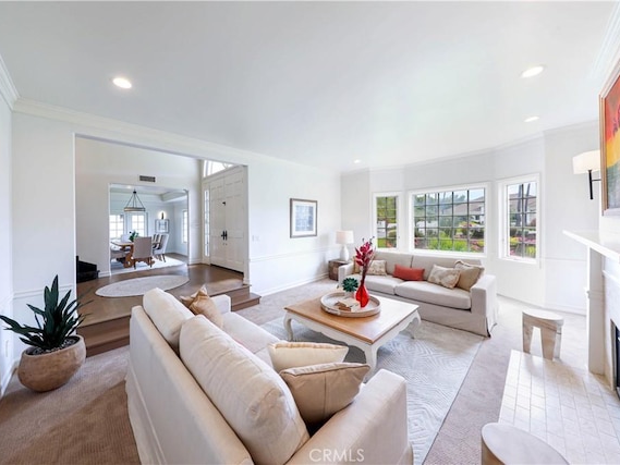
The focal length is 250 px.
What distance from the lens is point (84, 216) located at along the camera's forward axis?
4987mm

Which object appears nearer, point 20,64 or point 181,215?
point 20,64

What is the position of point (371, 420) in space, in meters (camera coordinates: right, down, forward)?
(0.24, 0.76, 1.03)

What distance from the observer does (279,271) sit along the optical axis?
5.00 m

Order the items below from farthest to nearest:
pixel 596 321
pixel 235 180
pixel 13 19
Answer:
pixel 235 180, pixel 596 321, pixel 13 19

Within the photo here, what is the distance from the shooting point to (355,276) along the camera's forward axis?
437 centimetres

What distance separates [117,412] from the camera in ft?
5.91

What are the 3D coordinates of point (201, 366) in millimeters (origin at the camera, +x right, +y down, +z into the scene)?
(-482, 588, 1070)

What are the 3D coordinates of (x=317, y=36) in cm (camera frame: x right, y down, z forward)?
(4, -134, 173)

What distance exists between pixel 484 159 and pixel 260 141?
401 cm

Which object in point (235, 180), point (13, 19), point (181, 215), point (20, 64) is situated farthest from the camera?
point (181, 215)

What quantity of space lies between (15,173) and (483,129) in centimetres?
558

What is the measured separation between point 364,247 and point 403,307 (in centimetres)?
84

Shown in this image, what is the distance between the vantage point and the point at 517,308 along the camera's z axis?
4.01m

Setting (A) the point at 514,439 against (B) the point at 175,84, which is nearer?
(A) the point at 514,439

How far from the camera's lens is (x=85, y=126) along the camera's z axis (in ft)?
8.92

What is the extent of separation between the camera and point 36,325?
2467 mm

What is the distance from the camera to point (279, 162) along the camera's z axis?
16.2 ft

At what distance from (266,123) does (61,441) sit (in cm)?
336

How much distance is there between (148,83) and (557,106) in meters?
4.33

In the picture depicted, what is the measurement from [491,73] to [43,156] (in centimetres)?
444

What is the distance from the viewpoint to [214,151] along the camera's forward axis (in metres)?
3.87

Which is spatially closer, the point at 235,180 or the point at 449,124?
the point at 449,124
